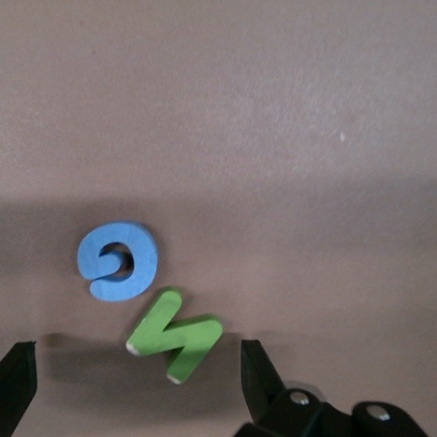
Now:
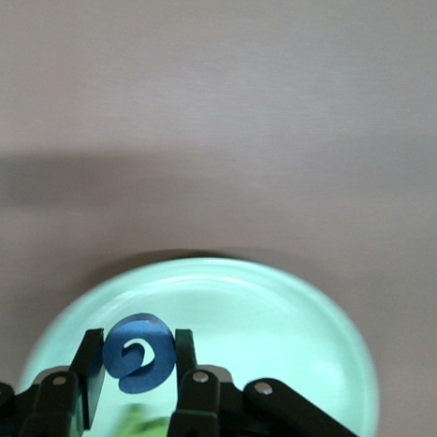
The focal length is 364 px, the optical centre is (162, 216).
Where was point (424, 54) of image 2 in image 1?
out of view
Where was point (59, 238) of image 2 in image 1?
out of view
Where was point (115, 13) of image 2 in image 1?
out of view
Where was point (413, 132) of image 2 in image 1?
out of view
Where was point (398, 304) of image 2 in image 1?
out of view
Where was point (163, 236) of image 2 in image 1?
out of view
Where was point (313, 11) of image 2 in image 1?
out of view
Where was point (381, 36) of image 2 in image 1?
out of view
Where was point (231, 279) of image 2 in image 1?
out of view
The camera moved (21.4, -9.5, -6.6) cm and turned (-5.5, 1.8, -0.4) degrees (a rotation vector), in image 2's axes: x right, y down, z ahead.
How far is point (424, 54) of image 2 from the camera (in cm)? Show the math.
Match in image 1: out of view, so can't triangulate
Depth by eye ≈ 19.1 cm
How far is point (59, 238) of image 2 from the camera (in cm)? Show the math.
Match in image 1: out of view, so can't triangulate
Depth by eye ≈ 20.5 cm
